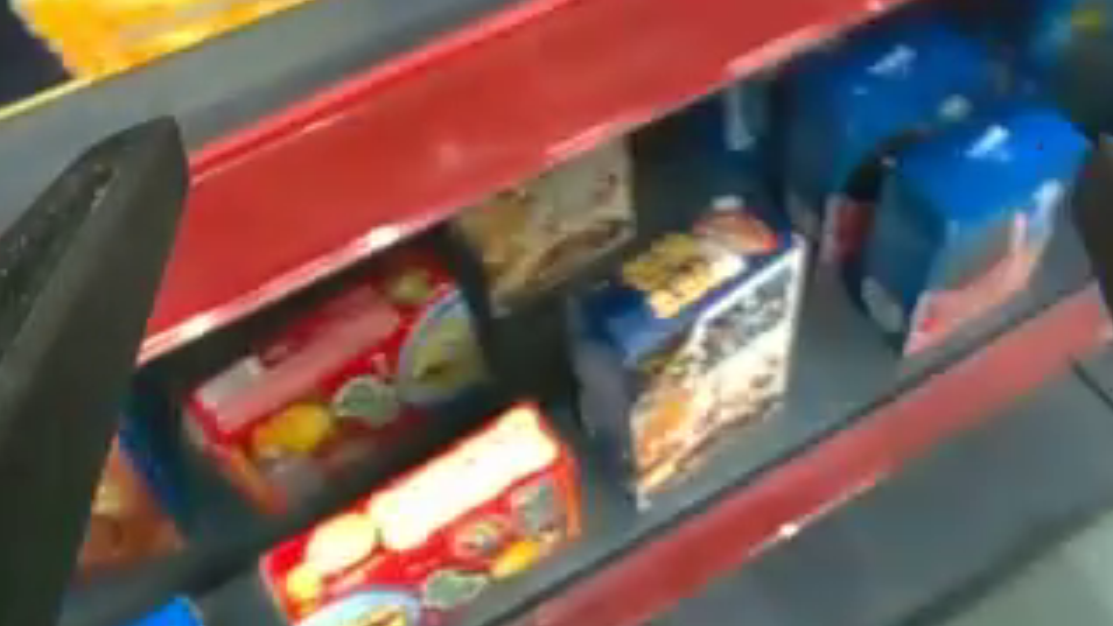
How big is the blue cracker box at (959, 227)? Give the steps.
Actual span ≈ 14.7 cm
Edges: (907, 352), (1011, 108)
Apparent span = sqrt((1011 - 907)^2 + (352 - 108)^2) = 265 px
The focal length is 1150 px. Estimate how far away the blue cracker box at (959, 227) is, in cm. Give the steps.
Distance from the camera = focal length * actual span / apparent span = 1150 * 14.7 / 265 = 63.8 cm
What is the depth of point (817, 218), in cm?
65.5
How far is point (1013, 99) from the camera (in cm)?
61.9
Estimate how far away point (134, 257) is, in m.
0.107
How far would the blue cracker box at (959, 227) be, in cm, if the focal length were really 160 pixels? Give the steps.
Distance from the camera = focal length * actual span / apparent span = 160 * 14.7 / 265 = 8.9 cm
